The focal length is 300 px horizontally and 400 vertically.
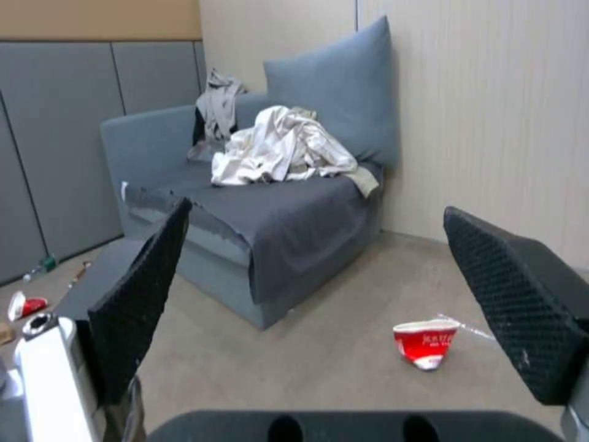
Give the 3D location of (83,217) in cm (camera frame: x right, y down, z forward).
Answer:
(-122.3, -2.9, 172.5)

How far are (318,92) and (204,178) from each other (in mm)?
584

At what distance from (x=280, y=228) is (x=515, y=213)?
0.834 m

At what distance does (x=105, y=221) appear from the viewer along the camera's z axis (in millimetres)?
1807

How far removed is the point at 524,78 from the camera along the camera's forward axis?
941 millimetres

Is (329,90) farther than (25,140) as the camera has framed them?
No

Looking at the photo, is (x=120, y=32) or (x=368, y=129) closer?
(x=368, y=129)

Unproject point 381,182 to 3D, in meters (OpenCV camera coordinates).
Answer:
(0.364, -0.132, 1.252)

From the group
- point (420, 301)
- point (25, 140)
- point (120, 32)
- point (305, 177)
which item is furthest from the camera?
point (120, 32)

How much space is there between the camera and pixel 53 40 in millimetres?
1535

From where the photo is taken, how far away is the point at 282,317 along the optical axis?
0.979 meters

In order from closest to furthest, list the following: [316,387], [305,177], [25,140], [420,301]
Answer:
[316,387], [420,301], [305,177], [25,140]

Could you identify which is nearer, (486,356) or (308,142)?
(486,356)

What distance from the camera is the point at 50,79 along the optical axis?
1.546 m

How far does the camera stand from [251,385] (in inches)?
29.82

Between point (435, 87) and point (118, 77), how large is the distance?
5.639 ft

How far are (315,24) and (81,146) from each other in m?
1.375

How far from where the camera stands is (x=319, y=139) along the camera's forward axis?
117.3cm

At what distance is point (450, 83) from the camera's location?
3.563 feet

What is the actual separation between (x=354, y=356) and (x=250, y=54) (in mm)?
1481

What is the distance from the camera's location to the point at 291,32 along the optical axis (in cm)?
153.6

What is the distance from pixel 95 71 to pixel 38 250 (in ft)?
2.617

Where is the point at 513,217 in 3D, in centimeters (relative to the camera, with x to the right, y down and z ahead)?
(77.3, -1.8, 104.5)
